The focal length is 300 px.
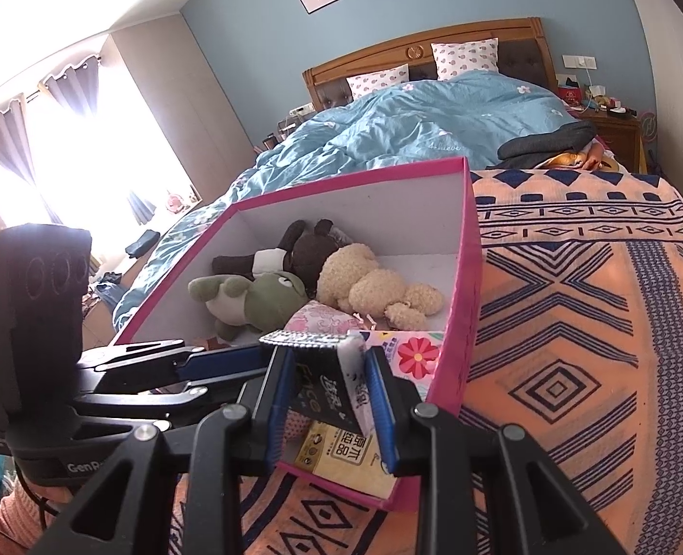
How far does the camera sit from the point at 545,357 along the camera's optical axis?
177mm

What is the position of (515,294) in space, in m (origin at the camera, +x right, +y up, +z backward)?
(0.152, -0.014, -0.228)

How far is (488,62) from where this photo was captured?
1.185 metres

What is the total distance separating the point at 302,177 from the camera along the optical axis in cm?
90.4

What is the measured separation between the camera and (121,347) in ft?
0.509

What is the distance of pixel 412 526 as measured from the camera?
13.4 cm

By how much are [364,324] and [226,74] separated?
2998mm

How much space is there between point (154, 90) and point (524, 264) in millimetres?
2797

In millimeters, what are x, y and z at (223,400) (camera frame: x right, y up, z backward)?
(-49, -52, -112)

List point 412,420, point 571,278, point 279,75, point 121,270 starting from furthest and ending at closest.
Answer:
point 279,75
point 121,270
point 571,278
point 412,420

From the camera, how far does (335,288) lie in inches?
10.73

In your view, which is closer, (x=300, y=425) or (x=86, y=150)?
(x=300, y=425)

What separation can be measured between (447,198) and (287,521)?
0.291 m

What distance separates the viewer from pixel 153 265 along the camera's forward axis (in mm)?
1012

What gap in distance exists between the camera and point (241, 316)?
0.288m

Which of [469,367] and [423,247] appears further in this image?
[423,247]

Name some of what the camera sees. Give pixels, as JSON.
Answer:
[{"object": "pink-rimmed white box", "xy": [467, 287]}]

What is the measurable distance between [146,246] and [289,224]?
2197 millimetres
